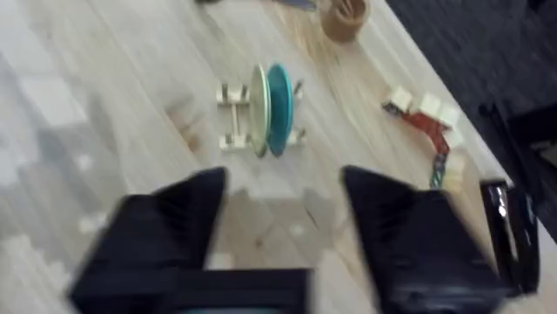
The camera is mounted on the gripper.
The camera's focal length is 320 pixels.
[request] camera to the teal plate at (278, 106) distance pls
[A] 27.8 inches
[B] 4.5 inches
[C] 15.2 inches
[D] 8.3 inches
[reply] [C] 15.2 inches
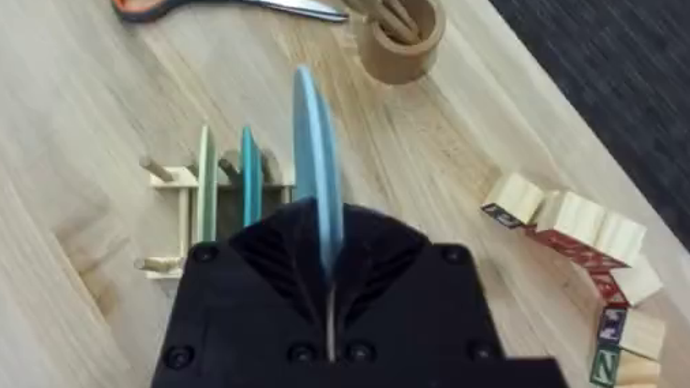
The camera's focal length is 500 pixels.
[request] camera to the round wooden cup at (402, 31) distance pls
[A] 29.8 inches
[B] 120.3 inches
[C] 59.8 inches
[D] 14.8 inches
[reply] [D] 14.8 inches
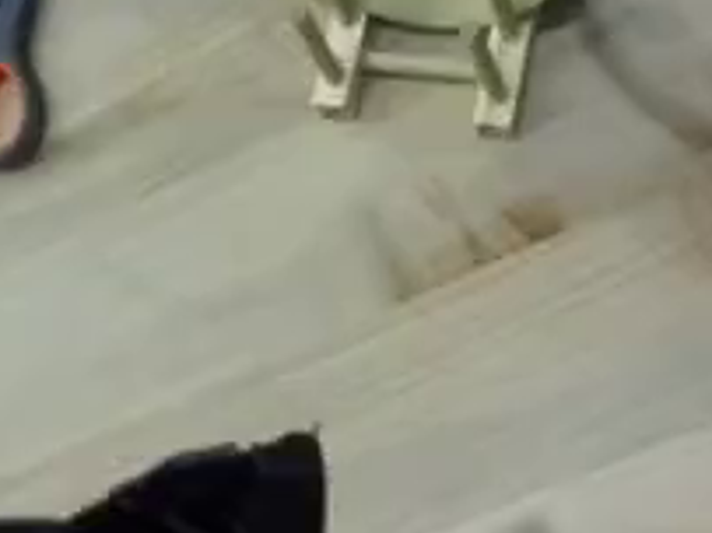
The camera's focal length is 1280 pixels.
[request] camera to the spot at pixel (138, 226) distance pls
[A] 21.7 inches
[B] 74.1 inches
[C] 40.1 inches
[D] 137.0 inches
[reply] [A] 21.7 inches
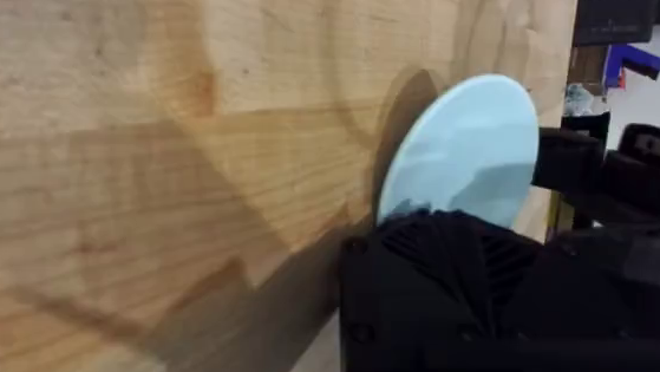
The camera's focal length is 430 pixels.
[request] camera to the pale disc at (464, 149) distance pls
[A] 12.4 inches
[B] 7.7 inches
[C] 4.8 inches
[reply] [B] 7.7 inches
